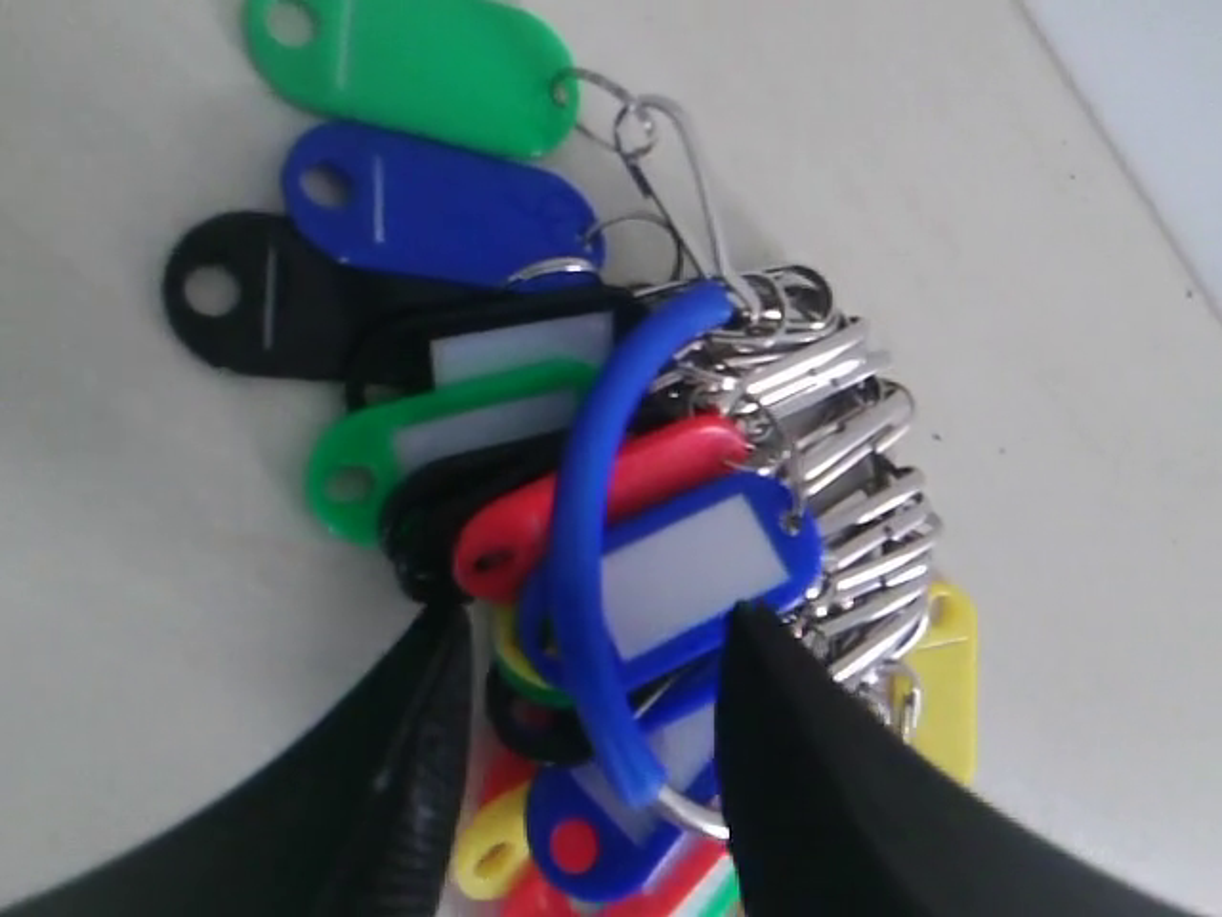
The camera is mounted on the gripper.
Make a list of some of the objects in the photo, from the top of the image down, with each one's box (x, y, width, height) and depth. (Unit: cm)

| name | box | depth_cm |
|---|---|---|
| green key tag | [246, 0, 333, 159] | 13.7 |
| blue key tag | [283, 122, 322, 165] | 12.7 |
| black key tag | [162, 212, 313, 170] | 12.3 |
| black key tag | [346, 283, 301, 126] | 13.0 |
| silver metal clip | [714, 321, 155, 92] | 14.9 |
| green key tag | [306, 361, 290, 183] | 12.9 |
| silver metal clip | [796, 382, 119, 117] | 16.0 |
| red key tag | [454, 415, 294, 189] | 13.2 |
| black key tag | [378, 432, 187, 170] | 13.0 |
| silver metal clip | [821, 468, 105, 71] | 17.2 |
| blue key tag | [519, 472, 302, 221] | 13.6 |
| silver metal clip | [817, 569, 117, 71] | 16.8 |
| yellow key tag | [894, 581, 86, 204] | 18.9 |
| silver metal clip | [829, 602, 101, 88] | 16.9 |
| blue key tag | [525, 665, 193, 239] | 13.4 |
| black key tag | [485, 665, 107, 103] | 13.5 |

